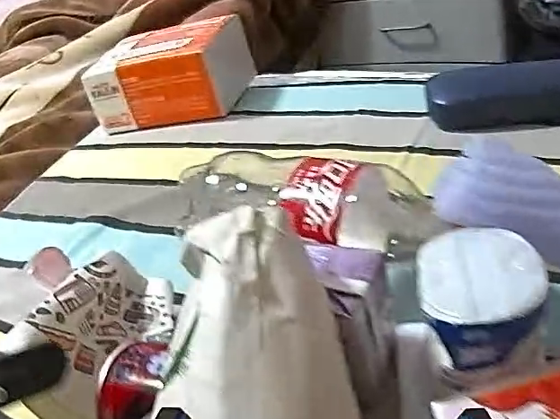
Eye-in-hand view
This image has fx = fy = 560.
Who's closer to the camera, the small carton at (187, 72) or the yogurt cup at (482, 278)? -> It's the yogurt cup.
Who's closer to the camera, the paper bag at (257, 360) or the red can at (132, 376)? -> It's the paper bag.
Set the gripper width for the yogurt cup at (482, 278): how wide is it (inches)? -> I'd put it at 1.6in.
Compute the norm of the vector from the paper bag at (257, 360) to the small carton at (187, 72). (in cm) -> My estimate is 34.1cm.
